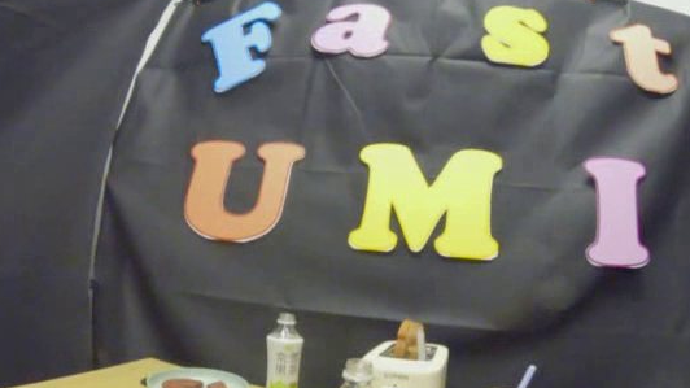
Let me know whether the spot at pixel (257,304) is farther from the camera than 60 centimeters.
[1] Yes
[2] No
1
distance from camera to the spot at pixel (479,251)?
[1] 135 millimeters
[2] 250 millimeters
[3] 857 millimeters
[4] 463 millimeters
3
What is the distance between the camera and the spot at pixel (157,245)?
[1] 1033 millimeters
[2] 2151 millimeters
1
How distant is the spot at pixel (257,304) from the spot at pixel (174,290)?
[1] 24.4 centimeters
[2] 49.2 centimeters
1
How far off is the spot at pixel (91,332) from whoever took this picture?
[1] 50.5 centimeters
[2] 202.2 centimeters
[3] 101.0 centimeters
3
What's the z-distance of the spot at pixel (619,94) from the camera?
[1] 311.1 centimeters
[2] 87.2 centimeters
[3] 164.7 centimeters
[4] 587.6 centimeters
2
